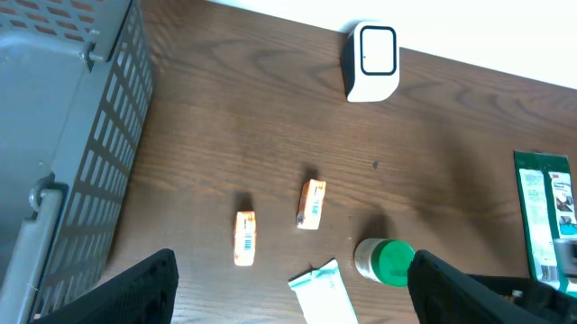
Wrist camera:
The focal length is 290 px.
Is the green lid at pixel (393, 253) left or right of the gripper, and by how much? 0.151 m to the right, roughly.
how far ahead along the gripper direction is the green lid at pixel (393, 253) 0.256 m ahead.
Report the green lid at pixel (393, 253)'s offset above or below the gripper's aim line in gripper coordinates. You'd move 0.237 m down.
